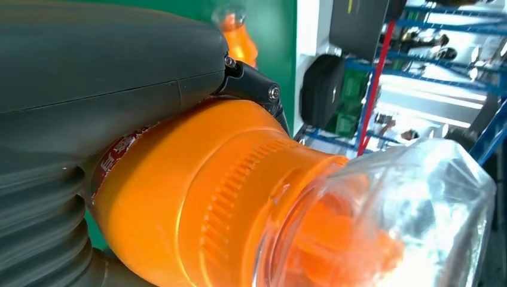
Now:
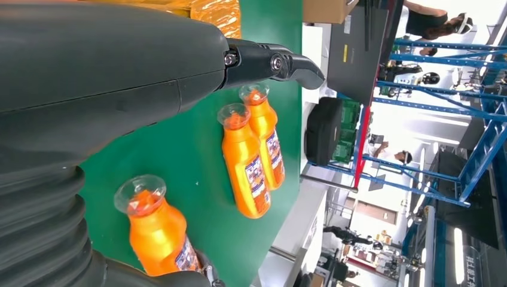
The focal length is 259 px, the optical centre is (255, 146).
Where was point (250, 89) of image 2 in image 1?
[225, 12]
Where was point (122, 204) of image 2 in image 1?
hidden
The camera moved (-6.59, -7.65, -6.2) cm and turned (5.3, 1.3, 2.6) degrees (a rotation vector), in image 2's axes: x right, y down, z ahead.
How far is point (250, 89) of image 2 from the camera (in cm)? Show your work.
Match in image 1: (225, 12)
Lens distortion: small
Corrected for the turn = (225, 12) rotated by (-5.3, -1.3, -2.6) degrees = (215, 42)
Disparity in y = 42 − 89 = -47 px
Pixels from centre = 42 − 146 = -104 px
Depth = (focal length × move down − pixels from centre × move ahead) ÷ disparity = (259 × (-7.65) − (-104) × (-6.2)) ÷ (-47) = (-1981.35 − 644.8) ÷ (-47) = -2626.15 ÷ (-47) = 55.9 cm
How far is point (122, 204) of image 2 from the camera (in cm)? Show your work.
Match in image 1: hidden, so can't triangulate
Estimated depth ≈ 32.0 cm
